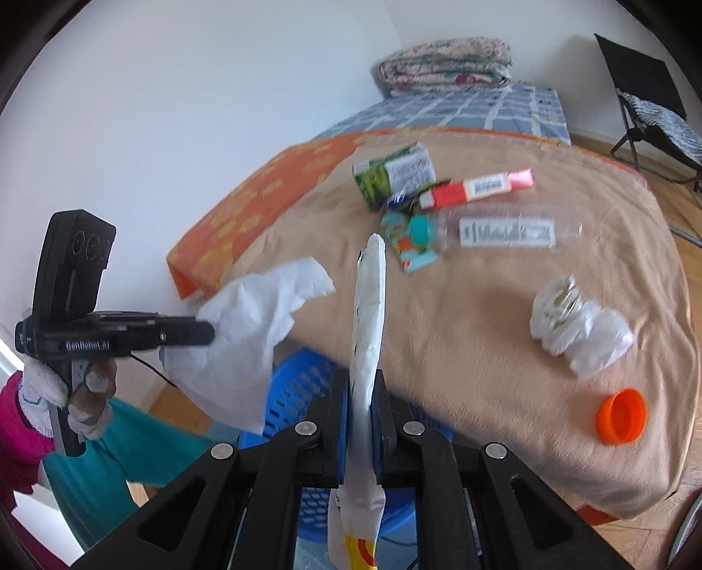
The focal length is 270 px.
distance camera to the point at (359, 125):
35.6 in
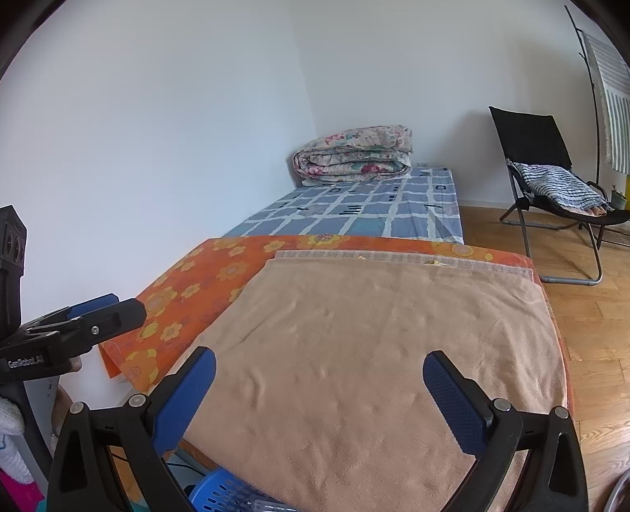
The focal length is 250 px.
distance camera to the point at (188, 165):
37.1 in
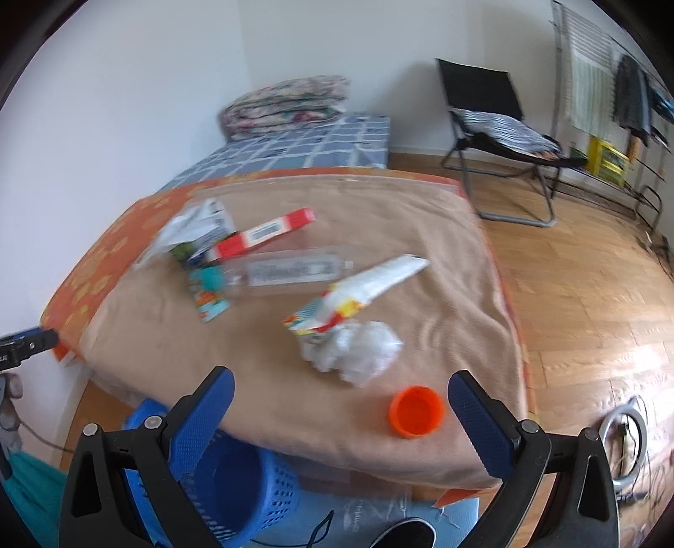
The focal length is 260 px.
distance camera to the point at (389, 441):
7.9 in
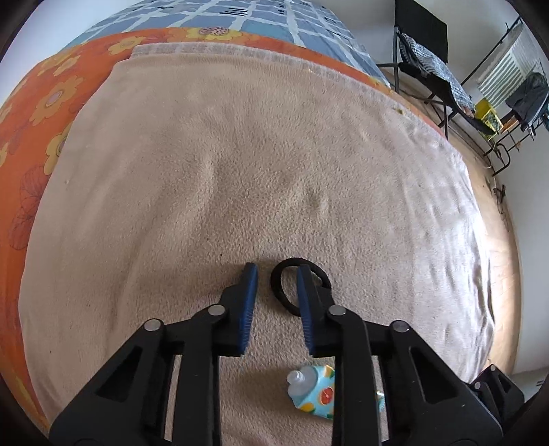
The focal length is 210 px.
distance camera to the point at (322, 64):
11.2 in
